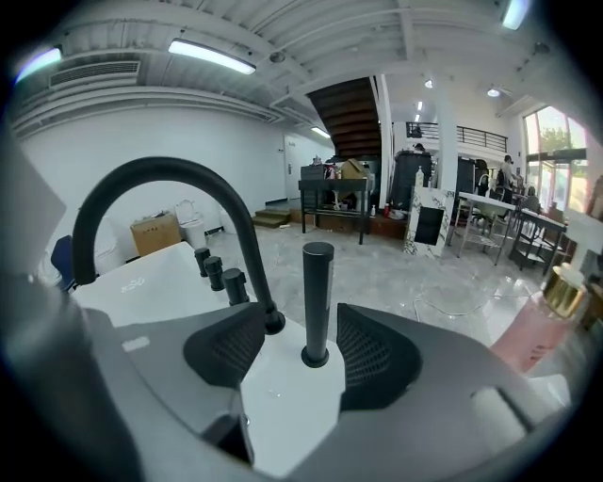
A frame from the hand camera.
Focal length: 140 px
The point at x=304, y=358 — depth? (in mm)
189 millimetres
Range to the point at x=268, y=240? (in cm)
218.1 centimetres
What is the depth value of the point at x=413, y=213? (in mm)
1372 millimetres
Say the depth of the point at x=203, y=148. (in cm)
214.5 centimetres
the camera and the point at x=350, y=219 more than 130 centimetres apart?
yep
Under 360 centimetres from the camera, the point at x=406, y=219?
yep
